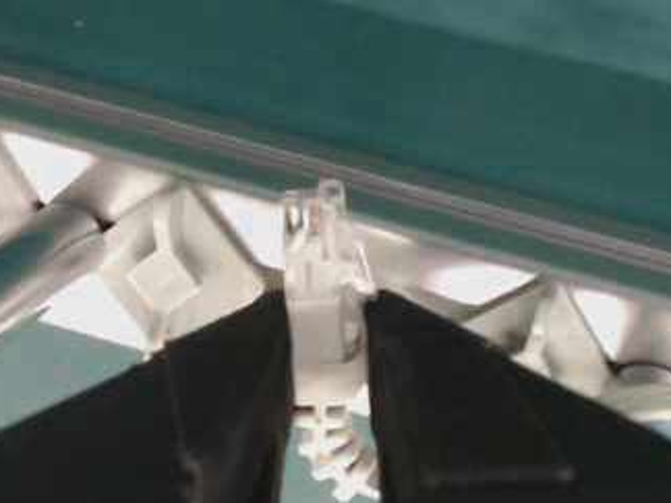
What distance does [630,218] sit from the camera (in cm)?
19.6

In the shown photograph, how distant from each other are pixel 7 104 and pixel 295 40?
4.4 cm

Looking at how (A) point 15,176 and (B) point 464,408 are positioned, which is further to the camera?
(A) point 15,176

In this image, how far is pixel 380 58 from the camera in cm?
20.1

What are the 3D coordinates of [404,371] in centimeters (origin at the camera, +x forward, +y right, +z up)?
(11.6, 0.6, -1.0)

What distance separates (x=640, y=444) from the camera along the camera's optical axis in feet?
0.316

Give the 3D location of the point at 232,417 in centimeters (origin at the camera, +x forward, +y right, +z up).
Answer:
(10.5, -0.8, -1.3)

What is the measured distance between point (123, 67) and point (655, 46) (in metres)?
0.083

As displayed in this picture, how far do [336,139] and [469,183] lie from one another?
0.86 inches

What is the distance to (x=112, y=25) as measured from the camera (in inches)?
8.36

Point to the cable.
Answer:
(326, 284)

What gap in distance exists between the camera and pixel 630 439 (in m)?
0.097

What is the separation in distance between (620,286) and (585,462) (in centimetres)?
7.6

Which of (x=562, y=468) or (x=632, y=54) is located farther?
(x=632, y=54)

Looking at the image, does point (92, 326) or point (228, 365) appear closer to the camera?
point (228, 365)

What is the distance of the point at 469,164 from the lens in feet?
0.664

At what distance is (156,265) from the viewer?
0.187m

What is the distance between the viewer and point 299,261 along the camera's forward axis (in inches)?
6.23
